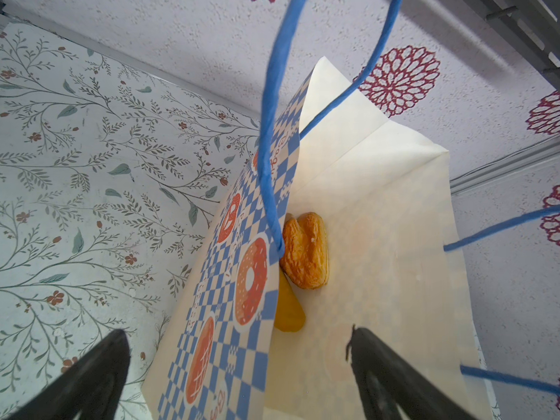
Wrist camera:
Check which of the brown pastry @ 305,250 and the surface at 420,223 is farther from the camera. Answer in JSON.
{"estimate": "brown pastry @ 305,250"}
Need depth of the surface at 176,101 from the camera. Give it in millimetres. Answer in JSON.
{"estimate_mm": 434}
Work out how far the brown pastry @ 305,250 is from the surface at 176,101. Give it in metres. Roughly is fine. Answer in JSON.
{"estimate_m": 0.36}
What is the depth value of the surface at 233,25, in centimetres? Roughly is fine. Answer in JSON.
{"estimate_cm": 41}
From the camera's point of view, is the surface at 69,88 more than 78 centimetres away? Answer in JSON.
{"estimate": false}
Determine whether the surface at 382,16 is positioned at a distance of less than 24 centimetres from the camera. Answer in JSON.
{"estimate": false}
